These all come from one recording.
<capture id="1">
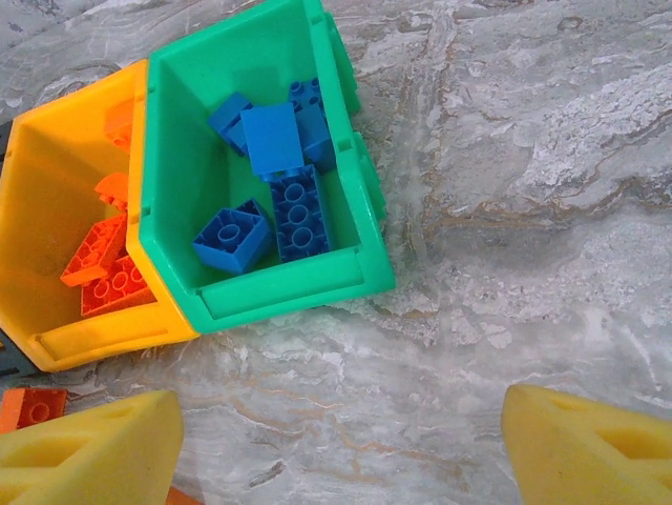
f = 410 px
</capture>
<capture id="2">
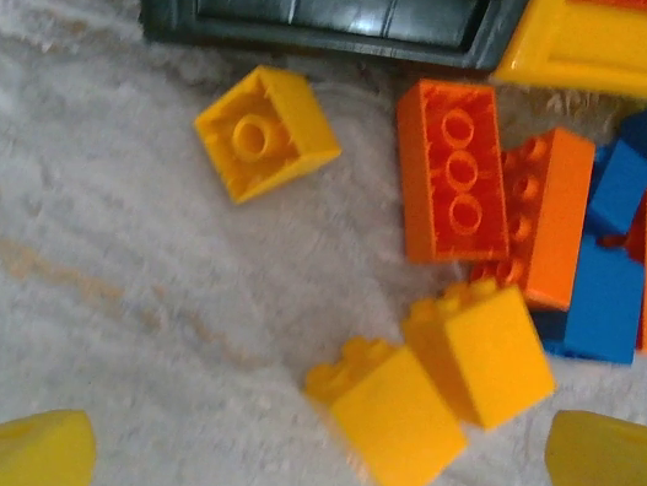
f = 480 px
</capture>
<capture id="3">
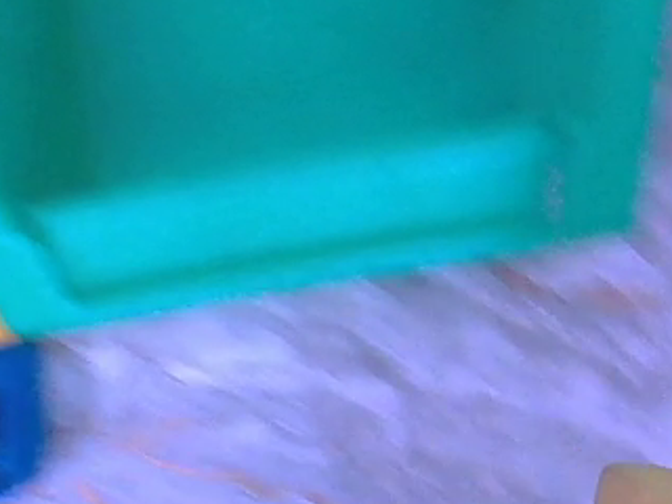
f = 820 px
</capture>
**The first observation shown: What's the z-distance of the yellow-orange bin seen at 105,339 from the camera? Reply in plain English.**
252 mm from the camera.

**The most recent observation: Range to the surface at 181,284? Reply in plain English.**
Maybe 153 mm.

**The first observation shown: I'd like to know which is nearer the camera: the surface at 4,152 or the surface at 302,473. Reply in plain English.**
Going with the surface at 302,473.

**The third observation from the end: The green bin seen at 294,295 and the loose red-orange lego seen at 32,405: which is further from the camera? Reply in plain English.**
It would be the loose red-orange lego.

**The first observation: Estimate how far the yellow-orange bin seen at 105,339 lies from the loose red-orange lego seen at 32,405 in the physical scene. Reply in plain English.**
Close to 83 mm.

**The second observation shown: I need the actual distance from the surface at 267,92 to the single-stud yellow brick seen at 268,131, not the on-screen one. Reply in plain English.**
About 12 mm.

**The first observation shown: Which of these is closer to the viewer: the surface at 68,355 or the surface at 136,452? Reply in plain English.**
The surface at 136,452, by the look of it.

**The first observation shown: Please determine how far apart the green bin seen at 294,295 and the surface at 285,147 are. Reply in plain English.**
Looks like 89 mm.

